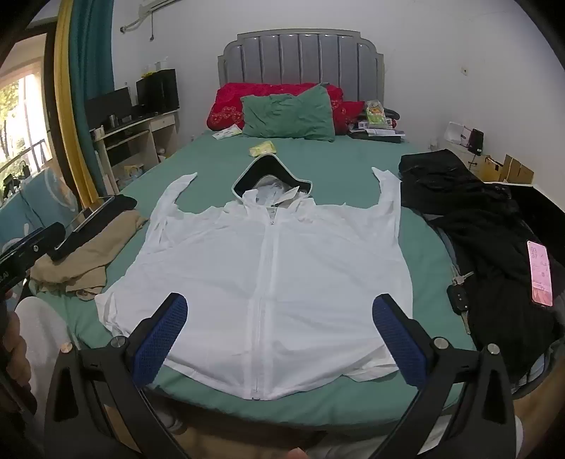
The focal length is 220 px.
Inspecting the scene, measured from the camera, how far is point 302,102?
1.102 metres

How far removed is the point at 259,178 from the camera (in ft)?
2.194

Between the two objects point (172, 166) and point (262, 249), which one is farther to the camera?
point (172, 166)

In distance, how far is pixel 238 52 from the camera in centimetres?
138.0

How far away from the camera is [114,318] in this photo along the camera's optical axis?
281 millimetres

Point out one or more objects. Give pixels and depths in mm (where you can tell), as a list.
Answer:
- green pillow [287, 116]: 1146 mm
- small yellow packet [263, 148]: 938 mm
- grey headboard [301, 56]: 1369 mm
- pink screen [539, 273]
- car key [459, 297]: 291 mm
- red pillow [230, 103]: 1365 mm

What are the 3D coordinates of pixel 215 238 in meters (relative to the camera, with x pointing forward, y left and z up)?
(0.467, 0.146, -0.012)

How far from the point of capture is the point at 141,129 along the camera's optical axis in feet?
4.816

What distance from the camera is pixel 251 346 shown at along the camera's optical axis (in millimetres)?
255

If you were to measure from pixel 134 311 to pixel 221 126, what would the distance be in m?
1.455

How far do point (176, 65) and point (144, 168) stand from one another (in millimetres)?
1097

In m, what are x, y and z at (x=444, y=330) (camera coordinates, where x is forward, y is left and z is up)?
(0.260, -0.270, -0.162)

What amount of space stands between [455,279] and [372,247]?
0.649 feet

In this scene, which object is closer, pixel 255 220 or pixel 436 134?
pixel 255 220

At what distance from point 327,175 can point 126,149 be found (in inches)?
77.64

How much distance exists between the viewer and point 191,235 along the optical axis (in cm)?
48.1

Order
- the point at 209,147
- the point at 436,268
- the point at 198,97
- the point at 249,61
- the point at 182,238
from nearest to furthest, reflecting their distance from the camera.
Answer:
the point at 436,268, the point at 182,238, the point at 209,147, the point at 249,61, the point at 198,97

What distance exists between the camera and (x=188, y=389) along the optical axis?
0.716ft
